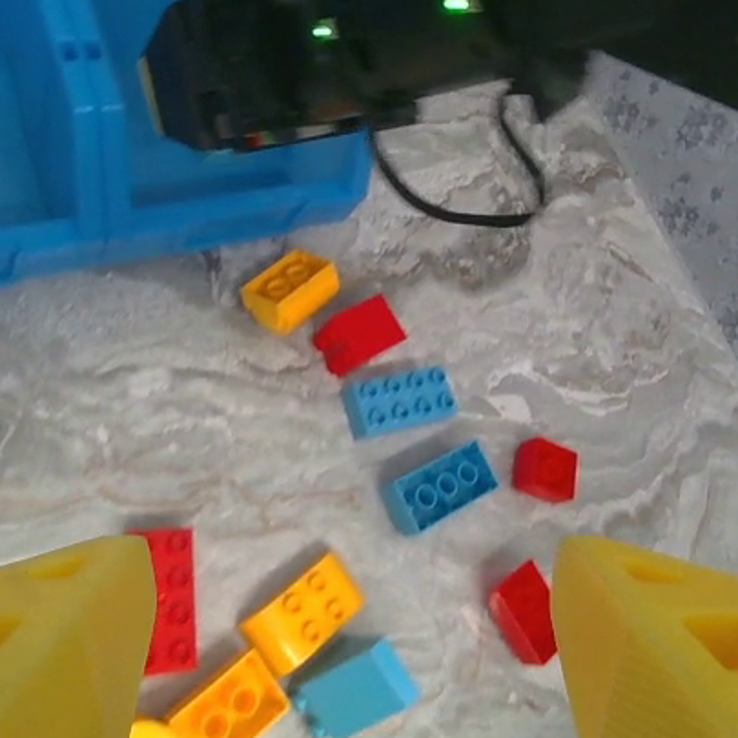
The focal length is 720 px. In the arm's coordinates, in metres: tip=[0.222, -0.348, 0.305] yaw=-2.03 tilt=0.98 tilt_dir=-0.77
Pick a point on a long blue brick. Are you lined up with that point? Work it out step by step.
Long blue brick: at (356, 687)
Spot straight below the gripper: (93, 639)
Gap right in the image ≈ 0.117 m
Gap up in the image ≈ -0.019 m
Image right, in the arm's axes = (cos(yaw), sin(yaw)) = (cos(-2.03), sin(-2.03)) = (-0.443, -0.896)
Image up, in the arm's axes = (-sin(yaw), cos(yaw)) = (0.896, -0.443)
Move = gap right × image right + gap up × image up = 0.117 × (-0.443, -0.896) + (-0.019) × (0.896, -0.443) = (-0.069, -0.096) m
New position = tip + move = (0.222, -0.348) + (-0.069, -0.096) = (0.153, -0.444) m
Length of the move = √((-0.069)² + (-0.096)²) = 0.118 m
Lined up (within 0.02 m)? 0.118 ≥ 0.02, so no
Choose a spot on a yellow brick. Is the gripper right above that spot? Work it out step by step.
Yellow brick: at (310, 611)
Spot straight below the gripper: (93, 639)
Gap right in the image ≈ 0.099 m
Gap up in the image ≈ 0.014 m
Image right, in the arm's axes = (cos(yaw), sin(yaw)) = (cos(-2.03), sin(-2.03)) = (-0.443, -0.896)
Image up, in the arm's axes = (-sin(yaw), cos(yaw)) = (0.896, -0.443)
Move = gap right × image right + gap up × image up = 0.099 × (-0.443, -0.896) + 0.014 × (0.896, -0.443) = (-0.031, -0.095) m
New position = tip + move = (0.222, -0.348) + (-0.031, -0.095) = (0.191, -0.443) m
Length of the move = √((-0.031)² + (-0.095)²) = 0.100 m
Lined up (within 0.02 m)? 0.100 ≥ 0.02, so no
